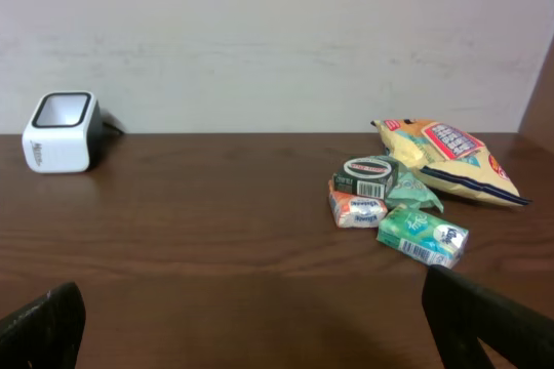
- 2.7 inches wide hole, the packet located at <426, 237> pass or not
(yes/no)
- Yes.
- I'm wondering how far the packet located at <426, 237> is from the yellow snack bag located at <469, 168>. A rough figure will do. Say it as you would aloud.
- Five inches.
- Which object has the greater depth, the packet located at <426, 237> or the barcode located at <371, 190>?
- The barcode.
